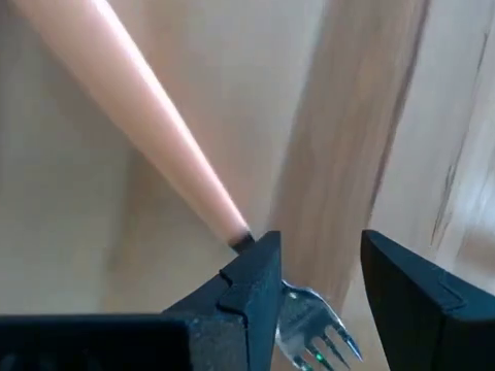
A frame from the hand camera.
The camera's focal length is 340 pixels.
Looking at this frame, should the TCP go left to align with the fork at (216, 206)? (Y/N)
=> Y
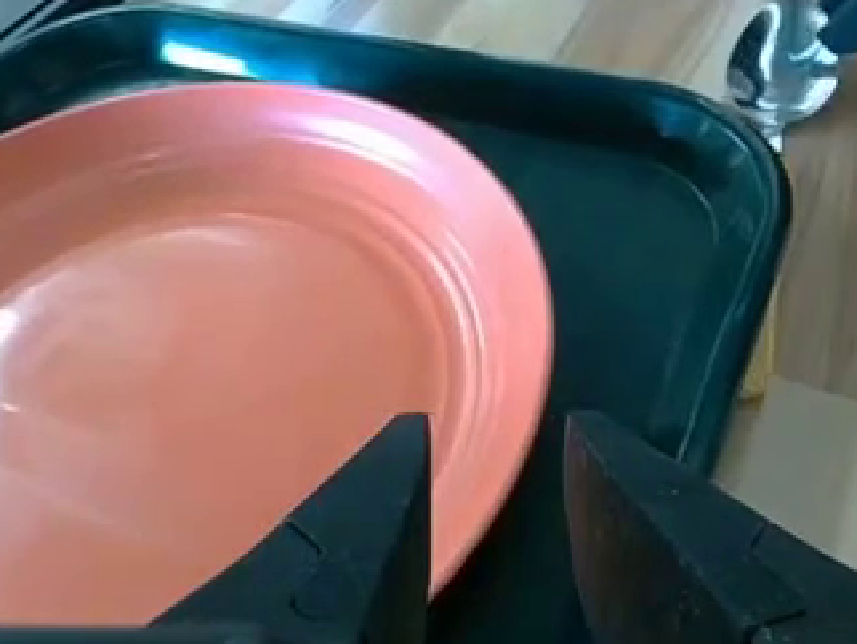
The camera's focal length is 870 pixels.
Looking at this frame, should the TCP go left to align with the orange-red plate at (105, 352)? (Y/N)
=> Y
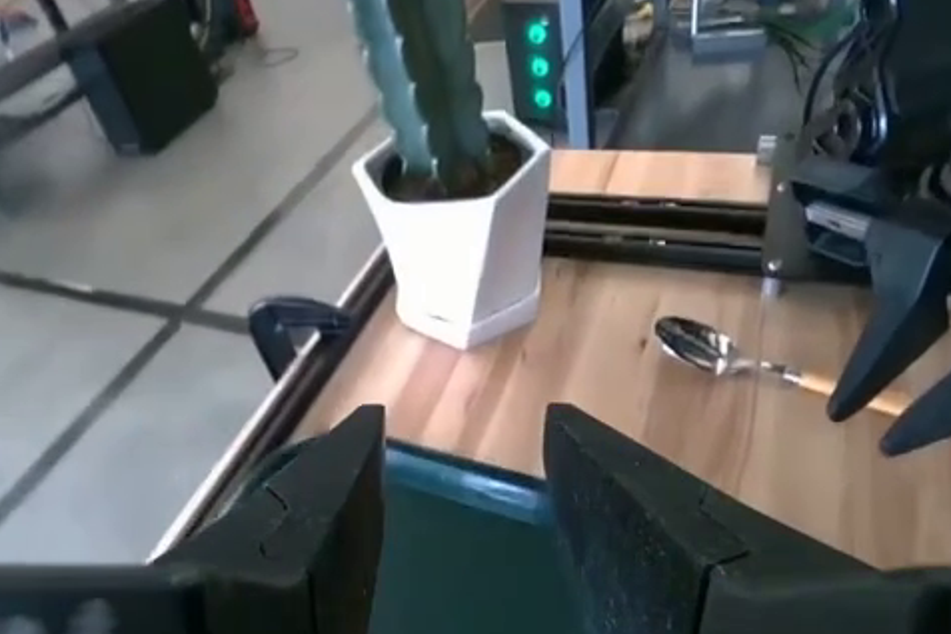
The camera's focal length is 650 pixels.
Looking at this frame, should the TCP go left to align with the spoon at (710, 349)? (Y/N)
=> N
